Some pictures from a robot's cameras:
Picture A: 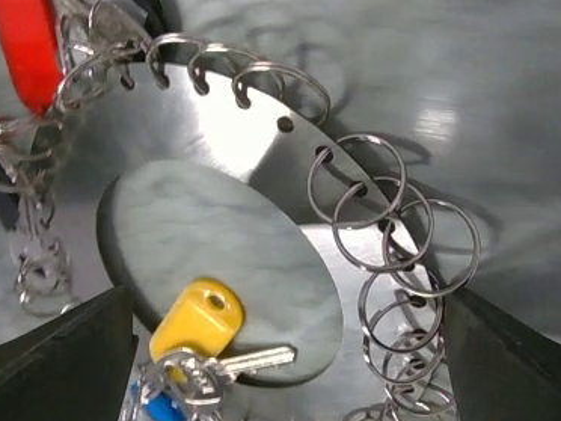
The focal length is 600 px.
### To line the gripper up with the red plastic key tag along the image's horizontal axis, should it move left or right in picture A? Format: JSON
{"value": "left"}

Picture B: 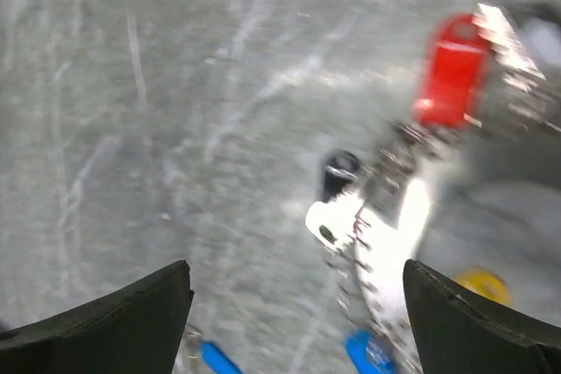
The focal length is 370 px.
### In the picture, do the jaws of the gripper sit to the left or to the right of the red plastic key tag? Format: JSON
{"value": "left"}

